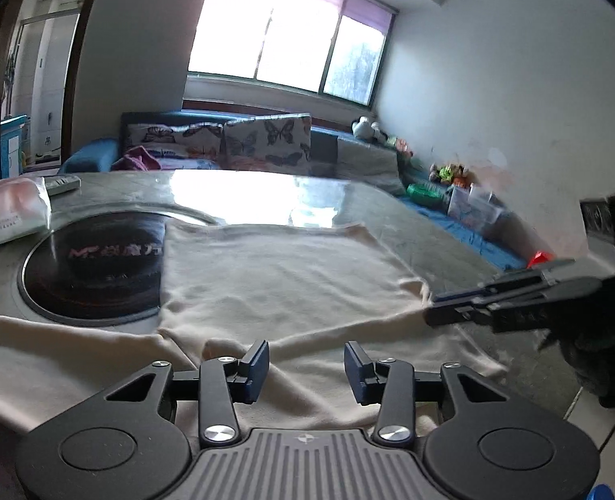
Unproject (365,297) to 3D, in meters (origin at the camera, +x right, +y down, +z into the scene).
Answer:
(0.059, 0.048, 0.299)

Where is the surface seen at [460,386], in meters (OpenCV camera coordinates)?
(0.046, 0.040, 0.074)

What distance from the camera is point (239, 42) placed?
225.5 cm

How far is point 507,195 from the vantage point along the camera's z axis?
187.4cm

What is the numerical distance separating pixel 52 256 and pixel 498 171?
2517 millimetres

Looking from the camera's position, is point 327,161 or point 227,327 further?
point 327,161

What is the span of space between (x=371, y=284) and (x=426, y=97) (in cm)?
284.4

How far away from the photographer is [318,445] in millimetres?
54

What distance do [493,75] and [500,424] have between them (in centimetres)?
273.4

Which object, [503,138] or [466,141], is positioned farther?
[466,141]

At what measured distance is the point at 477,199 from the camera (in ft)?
6.09

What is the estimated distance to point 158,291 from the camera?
246mm

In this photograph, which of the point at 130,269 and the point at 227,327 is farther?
the point at 130,269

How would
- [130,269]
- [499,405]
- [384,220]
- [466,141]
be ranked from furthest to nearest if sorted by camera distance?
[466,141]
[384,220]
[130,269]
[499,405]

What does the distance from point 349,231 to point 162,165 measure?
136.4 centimetres

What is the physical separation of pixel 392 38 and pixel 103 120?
303.9cm

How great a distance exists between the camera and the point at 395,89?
281.1 cm

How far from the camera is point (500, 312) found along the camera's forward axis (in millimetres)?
167

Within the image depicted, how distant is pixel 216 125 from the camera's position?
5.705ft

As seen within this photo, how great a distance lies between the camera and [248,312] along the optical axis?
0.24 metres

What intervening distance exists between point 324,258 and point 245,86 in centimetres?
259.8

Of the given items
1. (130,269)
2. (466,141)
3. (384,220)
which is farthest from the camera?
(466,141)

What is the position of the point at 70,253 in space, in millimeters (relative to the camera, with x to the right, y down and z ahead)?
(-264, -2, 256)
